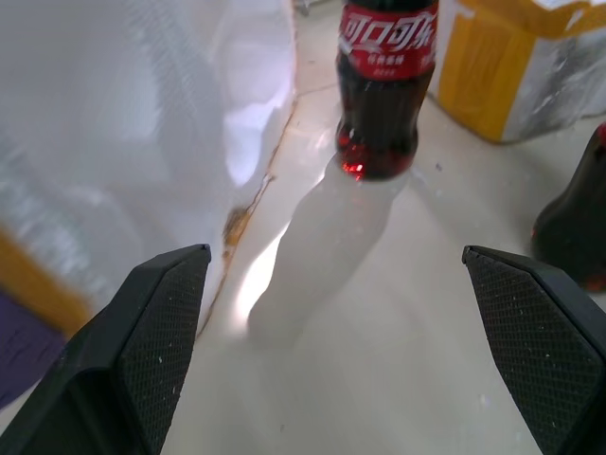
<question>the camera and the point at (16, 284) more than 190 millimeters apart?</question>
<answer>No.</answer>
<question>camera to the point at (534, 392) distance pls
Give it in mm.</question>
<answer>Around 73 millimeters.</answer>
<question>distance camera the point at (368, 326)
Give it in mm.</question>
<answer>Around 200 millimeters.</answer>
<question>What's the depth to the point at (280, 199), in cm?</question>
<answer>Around 26.3 centimeters.</answer>
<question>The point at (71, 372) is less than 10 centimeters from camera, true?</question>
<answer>Yes.</answer>
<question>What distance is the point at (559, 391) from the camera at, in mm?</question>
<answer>Around 66 millimeters.</answer>
